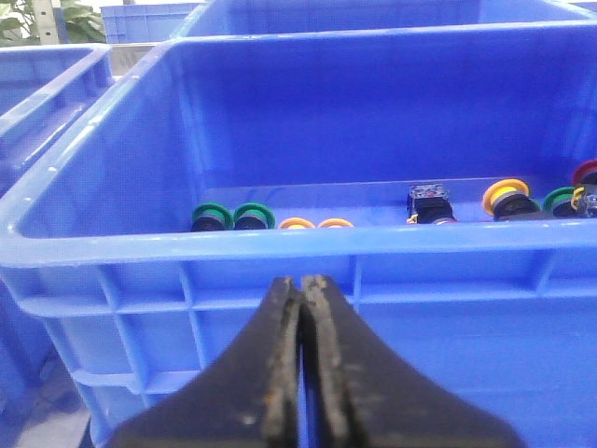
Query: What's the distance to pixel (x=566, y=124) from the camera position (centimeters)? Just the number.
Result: 46.3
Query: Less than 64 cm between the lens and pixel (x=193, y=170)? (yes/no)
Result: Yes
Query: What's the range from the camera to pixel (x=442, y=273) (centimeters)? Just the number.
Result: 18.0
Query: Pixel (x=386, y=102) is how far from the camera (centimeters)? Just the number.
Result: 44.5
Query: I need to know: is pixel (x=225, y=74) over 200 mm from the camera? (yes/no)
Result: Yes
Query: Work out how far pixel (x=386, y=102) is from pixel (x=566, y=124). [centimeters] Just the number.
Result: 18.4
